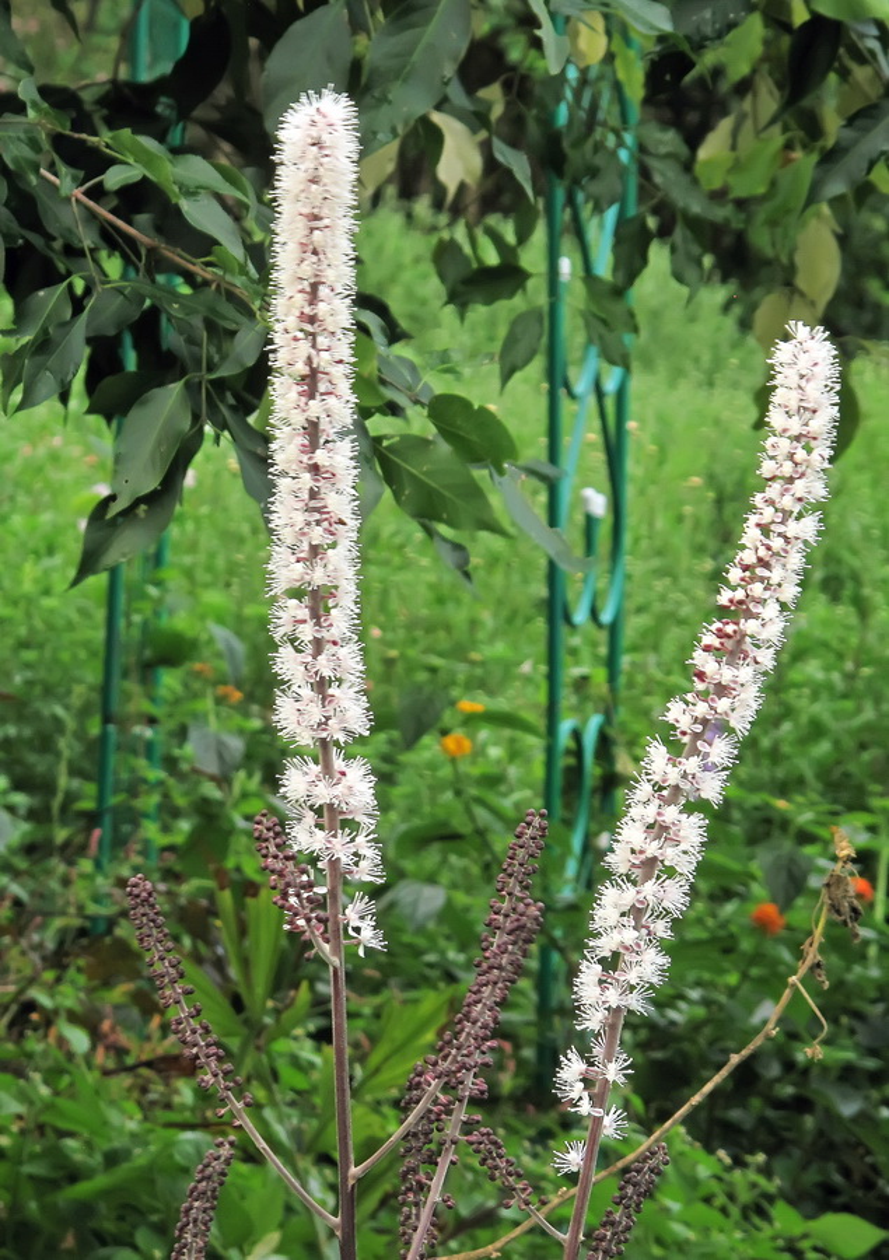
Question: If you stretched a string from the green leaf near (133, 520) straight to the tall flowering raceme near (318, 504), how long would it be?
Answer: 0.263 metres

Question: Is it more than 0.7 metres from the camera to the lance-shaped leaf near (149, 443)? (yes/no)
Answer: yes

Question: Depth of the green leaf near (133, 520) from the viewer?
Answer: 1.209 metres

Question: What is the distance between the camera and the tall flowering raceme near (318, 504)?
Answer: 0.966 metres

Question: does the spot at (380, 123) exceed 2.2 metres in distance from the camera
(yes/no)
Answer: no

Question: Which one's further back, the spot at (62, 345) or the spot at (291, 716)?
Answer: the spot at (62, 345)

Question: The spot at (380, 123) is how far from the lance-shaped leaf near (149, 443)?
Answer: 0.191 metres

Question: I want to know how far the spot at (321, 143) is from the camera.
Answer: 0.949 metres

